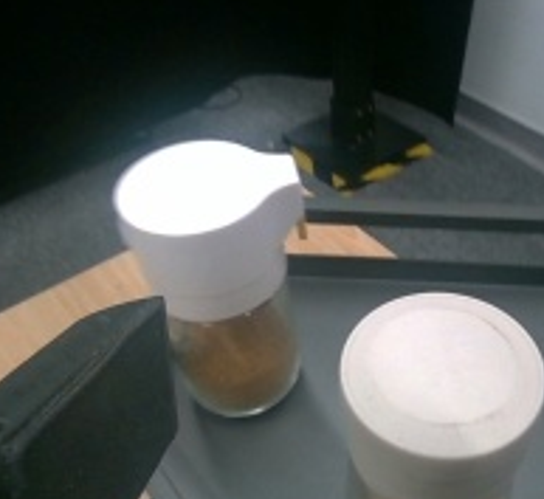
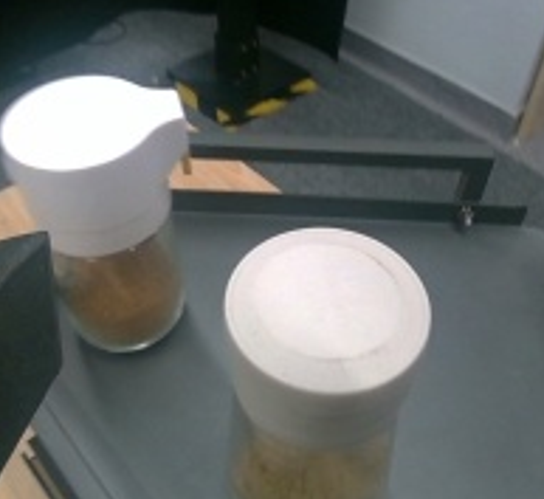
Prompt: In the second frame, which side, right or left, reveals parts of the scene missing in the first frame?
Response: right

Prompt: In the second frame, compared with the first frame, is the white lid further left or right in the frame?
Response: left

